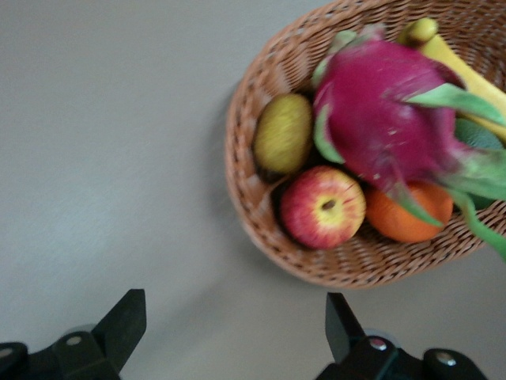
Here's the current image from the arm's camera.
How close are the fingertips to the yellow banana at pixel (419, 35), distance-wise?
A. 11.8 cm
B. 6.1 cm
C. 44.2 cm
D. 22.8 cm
D

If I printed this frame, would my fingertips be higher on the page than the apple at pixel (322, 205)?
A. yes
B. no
B

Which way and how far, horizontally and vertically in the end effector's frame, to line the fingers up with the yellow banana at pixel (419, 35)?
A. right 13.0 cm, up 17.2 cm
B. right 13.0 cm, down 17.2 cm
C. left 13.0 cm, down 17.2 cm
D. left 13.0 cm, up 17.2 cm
A

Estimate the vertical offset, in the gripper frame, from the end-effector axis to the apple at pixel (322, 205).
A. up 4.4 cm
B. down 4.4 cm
A

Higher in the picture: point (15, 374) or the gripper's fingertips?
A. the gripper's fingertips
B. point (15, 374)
A

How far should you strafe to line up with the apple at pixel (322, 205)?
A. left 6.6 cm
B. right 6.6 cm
B

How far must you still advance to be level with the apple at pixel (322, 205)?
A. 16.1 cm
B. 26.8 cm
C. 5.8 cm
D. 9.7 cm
D

